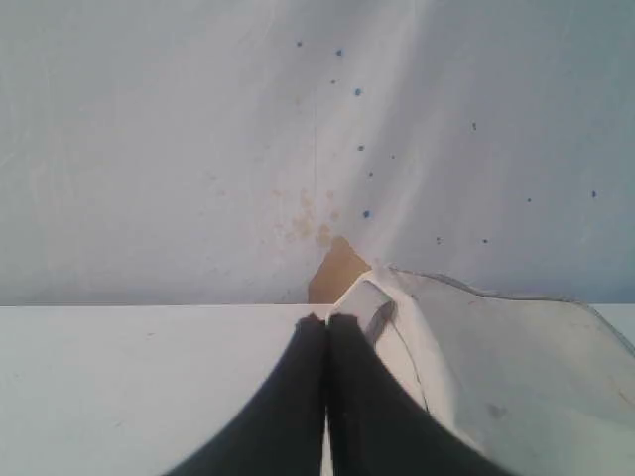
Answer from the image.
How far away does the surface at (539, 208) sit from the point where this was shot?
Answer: 75.0 cm.
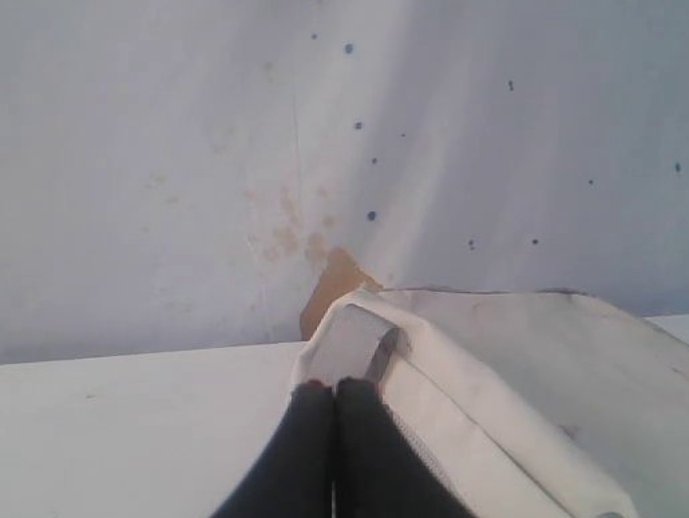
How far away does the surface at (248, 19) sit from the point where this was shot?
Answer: 68.6 cm.
